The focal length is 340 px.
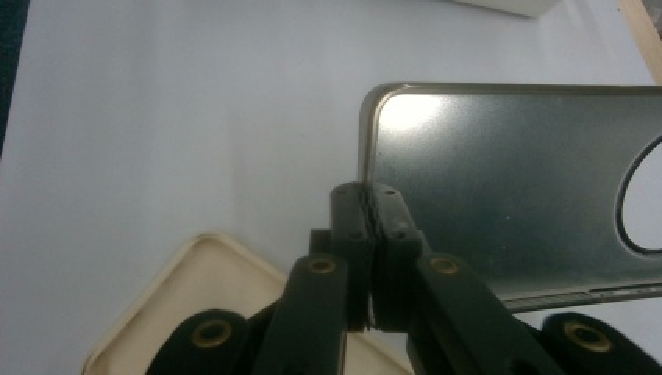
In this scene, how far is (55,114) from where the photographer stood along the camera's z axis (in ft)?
0.554

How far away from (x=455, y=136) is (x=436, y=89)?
0.018m

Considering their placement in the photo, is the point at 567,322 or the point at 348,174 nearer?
the point at 567,322

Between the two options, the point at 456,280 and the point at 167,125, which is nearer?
the point at 456,280

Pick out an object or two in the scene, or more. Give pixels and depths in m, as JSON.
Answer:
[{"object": "grey case", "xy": [516, 188], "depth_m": 0.134}]

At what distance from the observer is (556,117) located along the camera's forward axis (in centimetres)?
12.8

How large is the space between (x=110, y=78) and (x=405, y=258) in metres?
0.188

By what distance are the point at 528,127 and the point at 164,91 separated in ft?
0.591

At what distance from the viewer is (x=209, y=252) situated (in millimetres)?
168

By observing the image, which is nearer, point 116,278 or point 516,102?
point 516,102

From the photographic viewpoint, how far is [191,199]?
0.572ft

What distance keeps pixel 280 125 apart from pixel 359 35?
0.097 m

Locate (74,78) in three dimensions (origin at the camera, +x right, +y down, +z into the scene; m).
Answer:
(-0.134, -0.057, 0.177)

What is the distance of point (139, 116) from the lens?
0.180 m

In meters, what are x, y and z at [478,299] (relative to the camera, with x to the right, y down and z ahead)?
(0.026, 0.020, 0.060)

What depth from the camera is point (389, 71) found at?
24.0 centimetres

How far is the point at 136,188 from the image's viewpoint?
0.554 ft

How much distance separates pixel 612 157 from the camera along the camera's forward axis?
0.470ft
